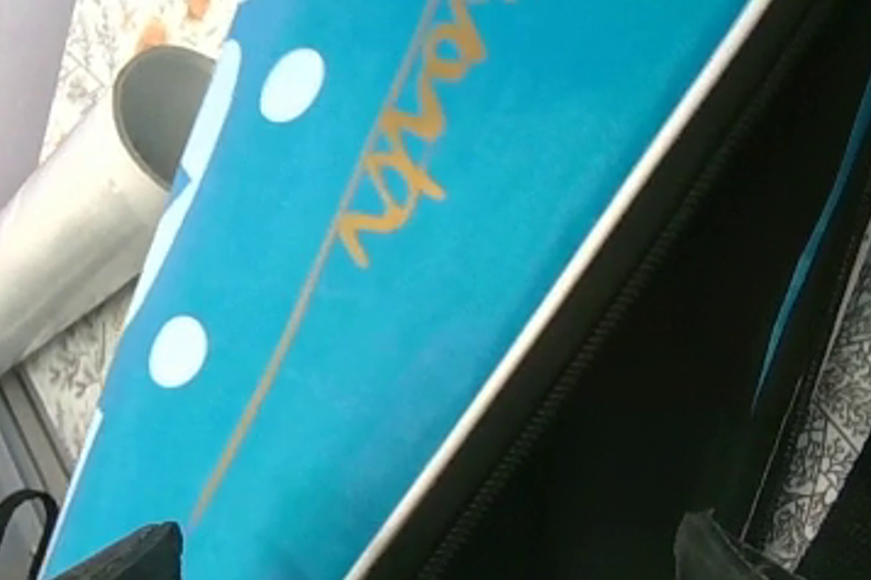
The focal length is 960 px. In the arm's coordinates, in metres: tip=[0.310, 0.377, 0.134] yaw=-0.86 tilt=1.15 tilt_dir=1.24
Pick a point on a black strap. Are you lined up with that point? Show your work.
Black strap: pixel (852, 556)
Going straight down, the gripper lands at: (803, 513)
Error right in the image ≈ 0.011 m
Error up in the image ≈ -0.008 m
Image right, in the arm's axes = (cos(yaw), sin(yaw)) = (cos(-0.86), sin(-0.86)) = (0.652, -0.758)
Image up, in the arm's axes = (-sin(yaw), cos(yaw)) = (0.758, 0.652)
Move = error right × image right + error up × image up = 0.011 × (0.652, -0.758) + (-0.008) × (0.758, 0.652) = (0.001, -0.014) m
Goal = tip + move = (0.310, 0.377) + (0.001, -0.014) = (0.311, 0.363) m
Distance to move = √(0.001² + (-0.014)²) = 0.014 m
Lined up (within 0.02 m)? 0.014 < 0.02, so yes
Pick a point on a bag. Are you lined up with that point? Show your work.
Bag: pixel (489, 300)
Going straight down, the gripper lands at: (803, 513)
Error right in the image ≈ -0.006 m
Error up in the image ≈ 0.041 m
Image right, in the arm's axes = (cos(yaw), sin(yaw)) = (cos(-0.86), sin(-0.86)) = (0.652, -0.758)
Image up, in the arm's axes = (-sin(yaw), cos(yaw)) = (0.758, 0.652)
Move = error right × image right + error up × image up = -0.006 × (0.652, -0.758) + 0.041 × (0.758, 0.652) = (0.027, 0.031) m
Goal = tip + move = (0.310, 0.377) + (0.027, 0.031) = (0.337, 0.408) m
Distance to move = √(0.027² + 0.031²) = 0.041 m
Lined up (within 0.02 m)? 0.041 ≥ 0.02, so no
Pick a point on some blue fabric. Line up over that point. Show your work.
Blue fabric: pixel (450, 45)
Going straight down, the gripper lands at: (803, 513)
Error right in the image ≈ -0.021 m
Error up in the image ≈ 0.093 m
Image right, in the arm's axes = (cos(yaw), sin(yaw)) = (cos(-0.86), sin(-0.86)) = (0.652, -0.758)
Image up, in the arm's axes = (-sin(yaw), cos(yaw)) = (0.758, 0.652)
Move = error right × image right + error up × image up = -0.021 × (0.652, -0.758) + 0.093 × (0.758, 0.652) = (0.057, 0.077) m
Goal = tip + move = (0.310, 0.377) + (0.057, 0.077) = (0.367, 0.454) m
Distance to move = √(0.057² + 0.077²) = 0.096 m
Already lined up (within 0.02 m)? 0.096 ≥ 0.02, so no
